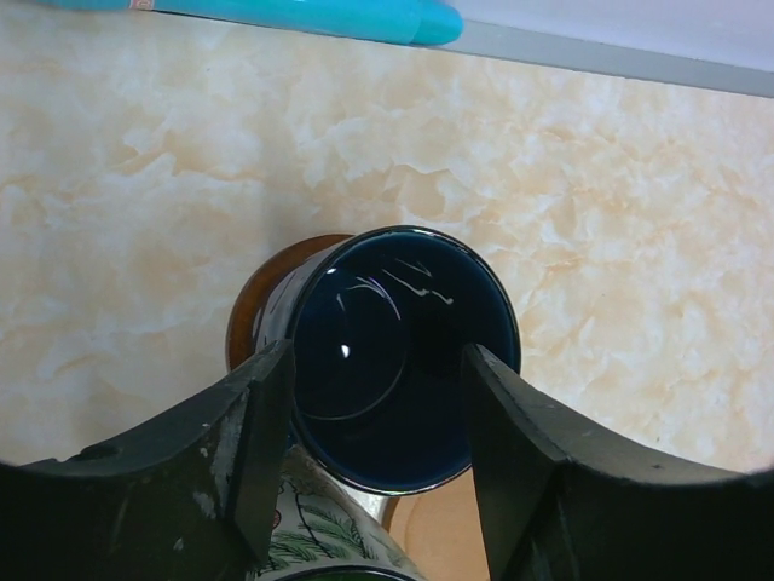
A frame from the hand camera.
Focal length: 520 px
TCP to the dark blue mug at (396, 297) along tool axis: 78 millimetres
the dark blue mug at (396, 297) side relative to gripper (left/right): right
